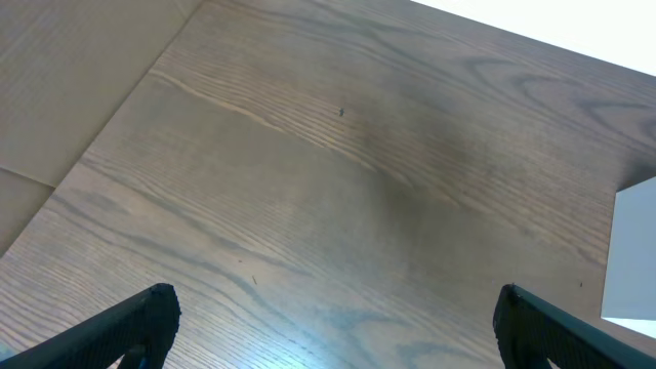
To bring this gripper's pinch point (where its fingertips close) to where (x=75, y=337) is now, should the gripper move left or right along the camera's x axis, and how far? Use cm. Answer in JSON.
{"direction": "left", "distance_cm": 4.8}

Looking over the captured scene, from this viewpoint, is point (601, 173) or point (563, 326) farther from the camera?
point (601, 173)

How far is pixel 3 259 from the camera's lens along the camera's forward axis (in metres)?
0.50

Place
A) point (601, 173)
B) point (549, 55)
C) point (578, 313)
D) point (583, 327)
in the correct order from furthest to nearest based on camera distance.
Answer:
point (549, 55) → point (601, 173) → point (578, 313) → point (583, 327)

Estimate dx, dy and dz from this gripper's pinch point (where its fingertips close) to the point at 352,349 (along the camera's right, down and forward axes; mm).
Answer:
(29, 181, 337)

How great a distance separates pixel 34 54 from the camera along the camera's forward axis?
1.457 feet

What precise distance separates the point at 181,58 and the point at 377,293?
0.53m

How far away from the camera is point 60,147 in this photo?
0.52 meters

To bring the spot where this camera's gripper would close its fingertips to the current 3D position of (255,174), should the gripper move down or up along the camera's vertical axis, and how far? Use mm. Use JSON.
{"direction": "up", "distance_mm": 49}

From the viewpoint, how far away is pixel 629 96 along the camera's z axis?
0.54 metres

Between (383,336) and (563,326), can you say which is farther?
(383,336)

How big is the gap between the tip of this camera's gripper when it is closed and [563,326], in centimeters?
5.6

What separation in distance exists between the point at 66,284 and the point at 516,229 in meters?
0.66

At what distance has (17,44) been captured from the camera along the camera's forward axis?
0.42m

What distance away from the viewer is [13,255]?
49.8 centimetres

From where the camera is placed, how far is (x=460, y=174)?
507 millimetres

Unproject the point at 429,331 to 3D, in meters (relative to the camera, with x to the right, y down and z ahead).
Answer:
(0.131, 0.193, 0.435)

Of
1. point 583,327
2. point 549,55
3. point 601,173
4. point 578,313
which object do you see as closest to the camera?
point 583,327

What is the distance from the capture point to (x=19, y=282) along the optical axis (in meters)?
0.48

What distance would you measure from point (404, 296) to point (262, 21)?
1.804ft

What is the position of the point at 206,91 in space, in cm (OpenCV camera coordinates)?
(-21.8, -16.3, 58.4)

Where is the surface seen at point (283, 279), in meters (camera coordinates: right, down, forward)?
(-0.066, 0.133, 0.468)

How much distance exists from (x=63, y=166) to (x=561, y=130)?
2.639 feet

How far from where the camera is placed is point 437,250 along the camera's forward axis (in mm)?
471

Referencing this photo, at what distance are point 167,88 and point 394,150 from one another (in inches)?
16.26

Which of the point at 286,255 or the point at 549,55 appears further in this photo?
the point at 549,55

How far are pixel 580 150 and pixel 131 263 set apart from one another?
0.70m
